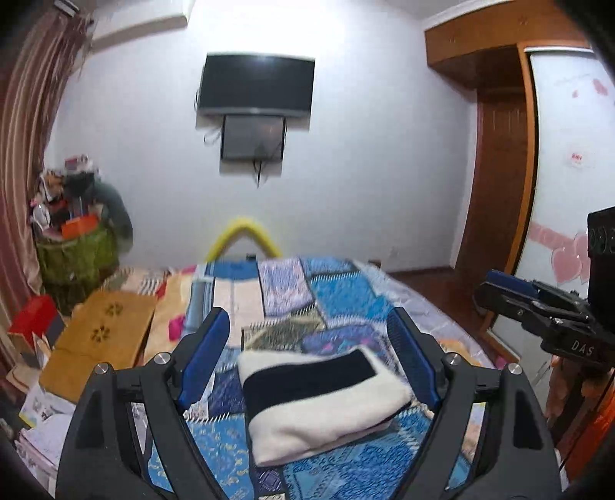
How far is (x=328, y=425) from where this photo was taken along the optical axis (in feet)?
0.785

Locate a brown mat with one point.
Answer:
[103, 334]

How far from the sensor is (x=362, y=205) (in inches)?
70.71

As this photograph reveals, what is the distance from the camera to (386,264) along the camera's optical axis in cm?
206.5

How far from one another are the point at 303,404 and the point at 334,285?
59.2 cm

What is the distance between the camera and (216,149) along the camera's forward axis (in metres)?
1.371

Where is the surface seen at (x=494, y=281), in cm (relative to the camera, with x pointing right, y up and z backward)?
(17.4, -3.0, -16.9)

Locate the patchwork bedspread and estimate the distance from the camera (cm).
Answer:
(346, 299), 78.8 cm

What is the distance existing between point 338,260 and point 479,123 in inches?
87.41

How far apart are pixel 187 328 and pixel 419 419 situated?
60.0 cm

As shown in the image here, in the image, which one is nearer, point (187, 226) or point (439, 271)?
point (187, 226)

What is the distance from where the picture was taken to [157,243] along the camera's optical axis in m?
1.456

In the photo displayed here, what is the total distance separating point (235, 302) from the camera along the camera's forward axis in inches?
29.06

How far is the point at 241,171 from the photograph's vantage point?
1.468 m

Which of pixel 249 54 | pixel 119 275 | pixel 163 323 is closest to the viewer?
pixel 163 323

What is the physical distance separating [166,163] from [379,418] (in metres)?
1.677

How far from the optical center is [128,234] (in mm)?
1350

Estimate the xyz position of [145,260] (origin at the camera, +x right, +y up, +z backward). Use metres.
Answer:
(-1.211, -0.085, -1.461)

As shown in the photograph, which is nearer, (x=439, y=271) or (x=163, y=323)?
(x=163, y=323)
